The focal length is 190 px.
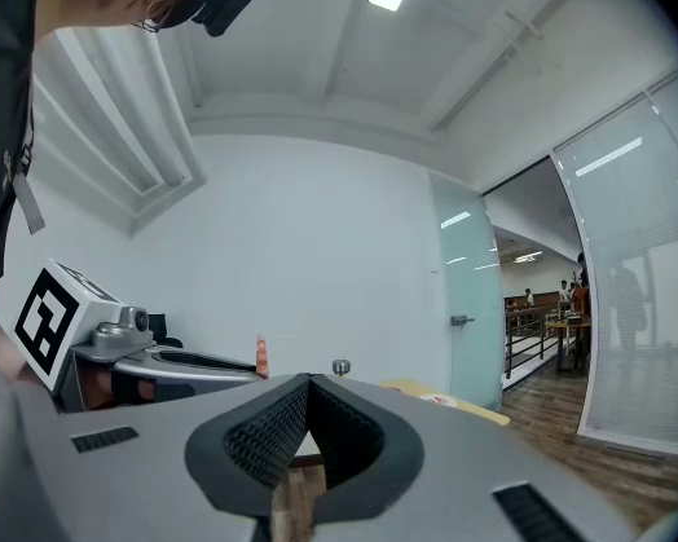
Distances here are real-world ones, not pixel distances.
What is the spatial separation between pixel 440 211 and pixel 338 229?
978mm

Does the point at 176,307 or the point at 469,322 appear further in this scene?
the point at 469,322

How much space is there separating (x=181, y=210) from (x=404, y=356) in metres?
1.846

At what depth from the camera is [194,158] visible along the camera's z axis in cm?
90.2

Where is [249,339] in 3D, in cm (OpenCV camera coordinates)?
(-52.2, 40.1, 102.7)

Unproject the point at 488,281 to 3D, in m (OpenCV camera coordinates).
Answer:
(1.443, 0.081, 1.680)

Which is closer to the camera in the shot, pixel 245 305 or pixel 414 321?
pixel 245 305

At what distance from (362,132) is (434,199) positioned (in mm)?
996

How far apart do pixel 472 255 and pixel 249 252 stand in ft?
6.147

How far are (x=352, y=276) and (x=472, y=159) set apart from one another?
2159 mm

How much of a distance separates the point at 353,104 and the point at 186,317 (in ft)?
8.347

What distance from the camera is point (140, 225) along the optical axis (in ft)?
2.976

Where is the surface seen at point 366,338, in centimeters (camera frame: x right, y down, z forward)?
(19.1, 44.7, 126.6)

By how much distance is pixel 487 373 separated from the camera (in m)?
1.460

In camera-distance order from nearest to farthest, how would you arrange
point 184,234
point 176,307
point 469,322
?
point 176,307 < point 184,234 < point 469,322

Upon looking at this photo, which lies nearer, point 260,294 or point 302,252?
point 260,294

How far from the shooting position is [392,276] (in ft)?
4.649

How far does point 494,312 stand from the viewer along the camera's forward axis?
1.631 m

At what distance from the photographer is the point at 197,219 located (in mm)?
1048

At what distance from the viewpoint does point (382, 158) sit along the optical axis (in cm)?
161.8

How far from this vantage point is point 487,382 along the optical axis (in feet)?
4.741

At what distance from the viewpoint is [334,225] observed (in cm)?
133.9

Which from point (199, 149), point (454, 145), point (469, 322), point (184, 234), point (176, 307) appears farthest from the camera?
point (454, 145)
